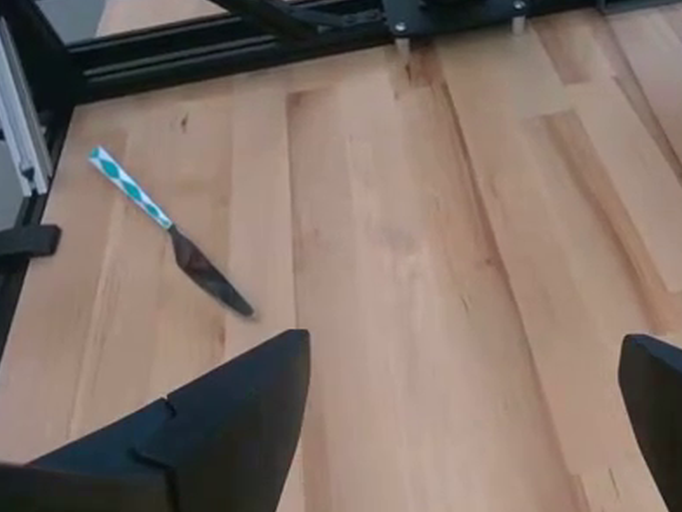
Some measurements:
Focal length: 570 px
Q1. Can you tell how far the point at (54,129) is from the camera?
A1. 532 millimetres.

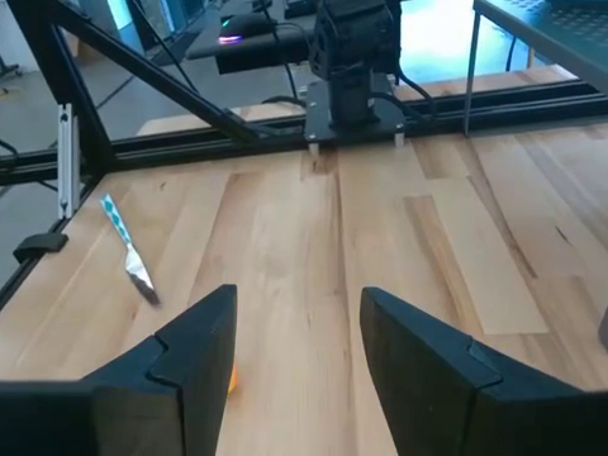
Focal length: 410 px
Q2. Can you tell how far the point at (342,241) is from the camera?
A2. 394 millimetres.

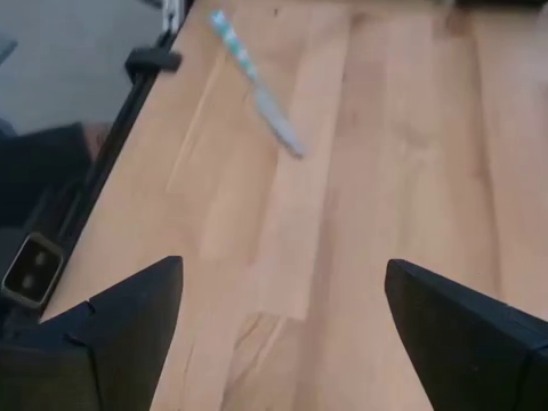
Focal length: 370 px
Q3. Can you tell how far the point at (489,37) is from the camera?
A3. 417 millimetres.

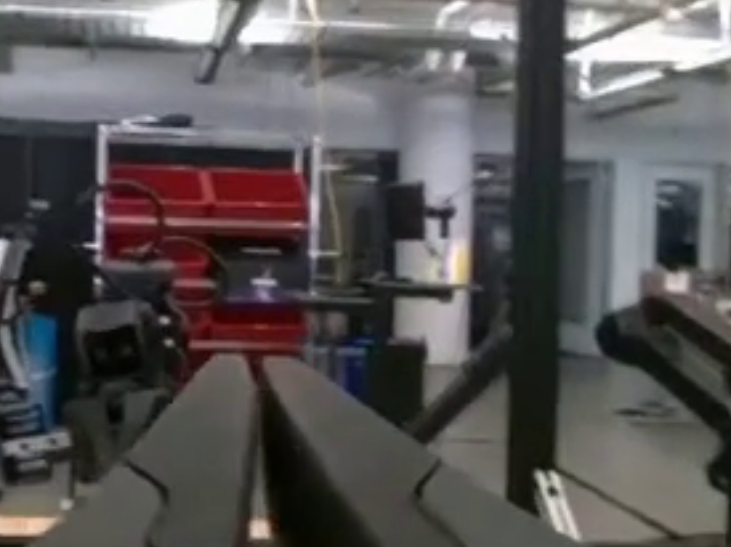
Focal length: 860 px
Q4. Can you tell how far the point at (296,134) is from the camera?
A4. 5025 millimetres.

